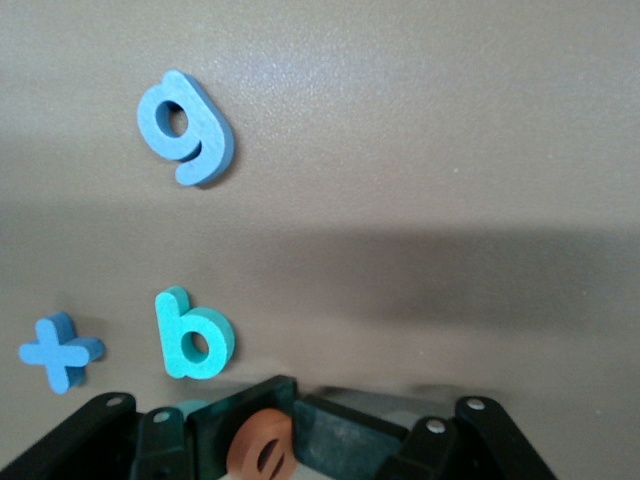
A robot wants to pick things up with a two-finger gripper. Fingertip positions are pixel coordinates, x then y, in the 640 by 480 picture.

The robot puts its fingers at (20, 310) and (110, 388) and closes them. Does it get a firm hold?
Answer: Yes

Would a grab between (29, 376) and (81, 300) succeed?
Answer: Yes

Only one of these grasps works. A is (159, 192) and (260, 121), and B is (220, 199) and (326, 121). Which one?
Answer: A

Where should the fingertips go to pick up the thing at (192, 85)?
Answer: [[146, 178], [243, 83]]

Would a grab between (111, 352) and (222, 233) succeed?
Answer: No

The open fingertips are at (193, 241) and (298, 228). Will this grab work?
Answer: No

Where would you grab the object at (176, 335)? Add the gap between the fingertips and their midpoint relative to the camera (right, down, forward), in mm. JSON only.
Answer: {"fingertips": [[140, 328], [262, 330]], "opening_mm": 47, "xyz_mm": [-44, 32, 140]}

